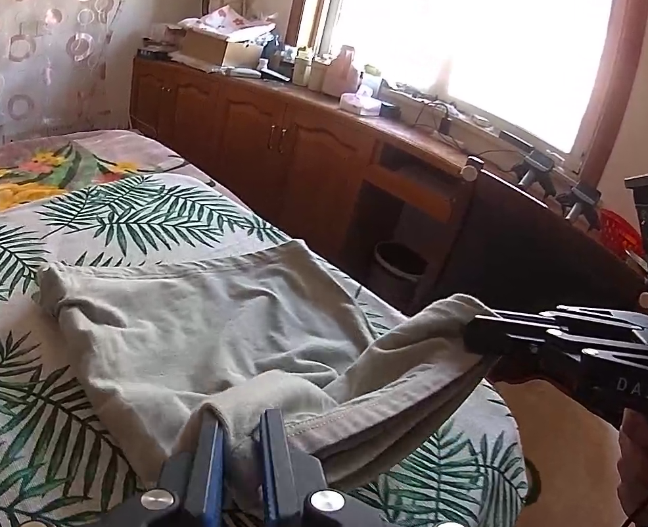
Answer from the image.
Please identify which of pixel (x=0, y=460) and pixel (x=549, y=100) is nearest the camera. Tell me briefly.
Going with pixel (x=0, y=460).
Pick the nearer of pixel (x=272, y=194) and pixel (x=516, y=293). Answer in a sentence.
Pixel (x=516, y=293) is closer to the camera.
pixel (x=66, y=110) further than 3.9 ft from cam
yes
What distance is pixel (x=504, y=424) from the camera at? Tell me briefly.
Roughly 0.9 ft.
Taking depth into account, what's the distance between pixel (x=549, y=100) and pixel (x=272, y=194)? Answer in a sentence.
The distance is about 3.9 ft.
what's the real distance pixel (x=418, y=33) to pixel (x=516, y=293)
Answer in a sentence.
I'd say 4.3 ft.
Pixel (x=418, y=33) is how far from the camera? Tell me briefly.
About 5.0 ft.
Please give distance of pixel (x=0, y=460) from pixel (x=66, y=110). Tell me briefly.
Looks like 6.7 ft.
